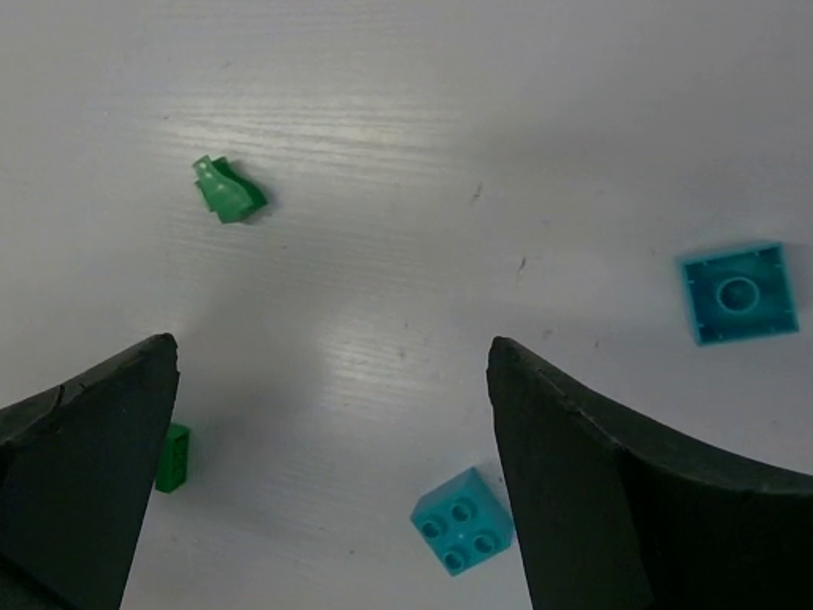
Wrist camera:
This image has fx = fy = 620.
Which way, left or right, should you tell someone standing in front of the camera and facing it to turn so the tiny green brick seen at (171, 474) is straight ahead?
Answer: Right
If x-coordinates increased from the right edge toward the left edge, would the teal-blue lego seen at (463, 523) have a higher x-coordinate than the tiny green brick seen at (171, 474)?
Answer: No
